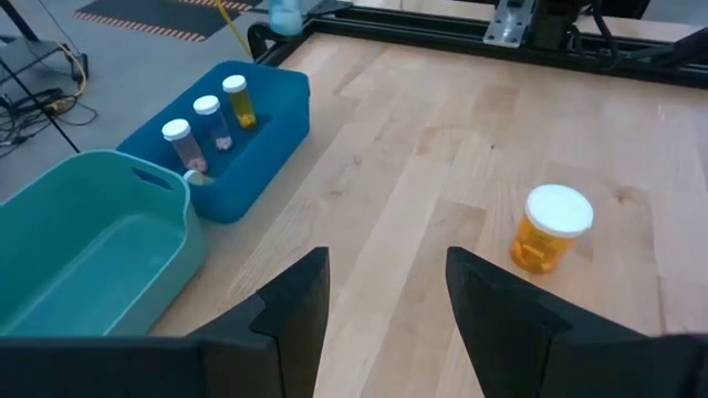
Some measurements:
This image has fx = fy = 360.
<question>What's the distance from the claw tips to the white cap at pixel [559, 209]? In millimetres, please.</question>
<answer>204</answer>
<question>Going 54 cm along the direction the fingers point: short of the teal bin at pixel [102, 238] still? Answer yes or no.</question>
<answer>no</answer>
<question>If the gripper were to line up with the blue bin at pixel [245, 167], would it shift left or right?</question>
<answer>left</answer>
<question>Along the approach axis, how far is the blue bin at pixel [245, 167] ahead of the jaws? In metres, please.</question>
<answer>0.228</answer>
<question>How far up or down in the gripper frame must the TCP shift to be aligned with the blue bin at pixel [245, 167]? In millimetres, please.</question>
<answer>28 down</answer>
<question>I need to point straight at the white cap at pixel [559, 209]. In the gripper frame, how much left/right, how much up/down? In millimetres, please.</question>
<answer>137 right and 38 down</answer>
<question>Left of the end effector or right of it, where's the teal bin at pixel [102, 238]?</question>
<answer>left</answer>
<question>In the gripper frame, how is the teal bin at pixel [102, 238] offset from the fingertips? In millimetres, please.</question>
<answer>260 left, 96 down and 217 forward</answer>
